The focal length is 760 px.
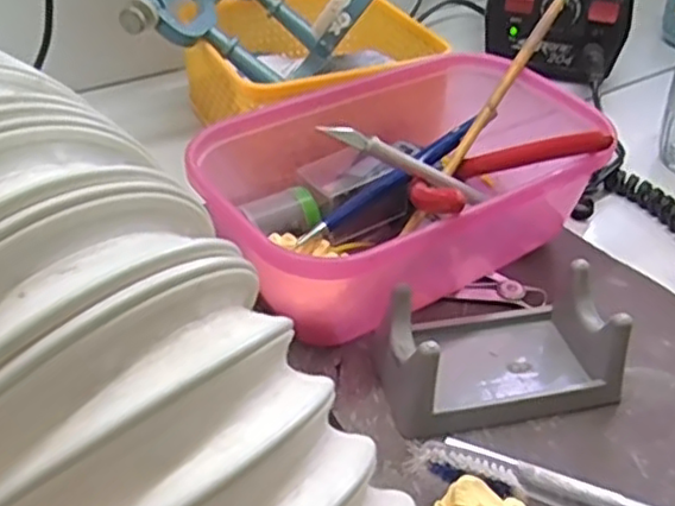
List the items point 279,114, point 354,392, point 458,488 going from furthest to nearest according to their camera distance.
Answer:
point 279,114 > point 354,392 > point 458,488

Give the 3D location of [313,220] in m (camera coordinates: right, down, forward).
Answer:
(-0.011, -0.016, 0.364)

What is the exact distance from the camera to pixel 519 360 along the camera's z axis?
32.4cm

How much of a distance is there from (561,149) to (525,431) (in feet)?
0.437

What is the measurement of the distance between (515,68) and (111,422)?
351 millimetres

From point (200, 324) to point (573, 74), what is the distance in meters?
0.518

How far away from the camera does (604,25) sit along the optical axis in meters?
0.538

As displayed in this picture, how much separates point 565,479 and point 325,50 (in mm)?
265

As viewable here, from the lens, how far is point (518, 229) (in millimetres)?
381

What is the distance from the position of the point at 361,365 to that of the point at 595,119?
174 mm

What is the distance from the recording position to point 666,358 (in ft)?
1.113

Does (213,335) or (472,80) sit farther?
(472,80)

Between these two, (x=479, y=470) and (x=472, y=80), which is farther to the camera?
(x=472, y=80)

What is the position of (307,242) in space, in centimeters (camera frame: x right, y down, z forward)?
(-1.4, -0.5, 34.7)

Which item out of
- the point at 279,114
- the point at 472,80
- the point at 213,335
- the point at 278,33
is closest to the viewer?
the point at 213,335

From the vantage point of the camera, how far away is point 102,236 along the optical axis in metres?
0.101

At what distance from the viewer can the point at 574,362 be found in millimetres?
325

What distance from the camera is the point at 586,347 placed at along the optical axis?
31.9 cm

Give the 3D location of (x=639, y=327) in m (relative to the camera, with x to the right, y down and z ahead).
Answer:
(0.143, 0.035, 0.353)

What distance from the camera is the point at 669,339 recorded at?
0.347 m

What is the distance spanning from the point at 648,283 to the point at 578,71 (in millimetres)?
234

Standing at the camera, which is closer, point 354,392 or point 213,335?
point 213,335

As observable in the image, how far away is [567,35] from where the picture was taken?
552 mm
